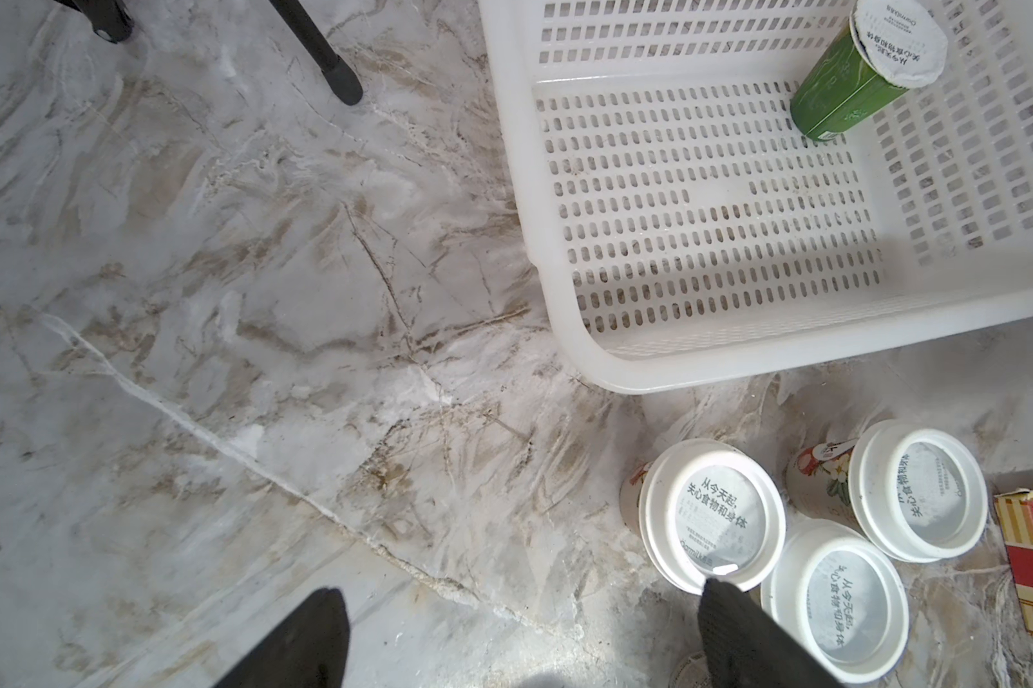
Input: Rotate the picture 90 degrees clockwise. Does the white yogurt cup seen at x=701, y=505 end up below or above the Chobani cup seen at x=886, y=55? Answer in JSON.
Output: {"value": "above"}
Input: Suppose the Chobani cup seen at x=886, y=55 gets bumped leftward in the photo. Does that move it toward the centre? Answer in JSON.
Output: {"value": "yes"}
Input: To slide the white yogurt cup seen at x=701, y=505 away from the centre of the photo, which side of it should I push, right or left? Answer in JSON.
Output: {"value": "left"}
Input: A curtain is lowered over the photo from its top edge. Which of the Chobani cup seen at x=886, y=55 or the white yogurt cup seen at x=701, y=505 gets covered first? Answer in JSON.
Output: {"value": "the Chobani cup"}
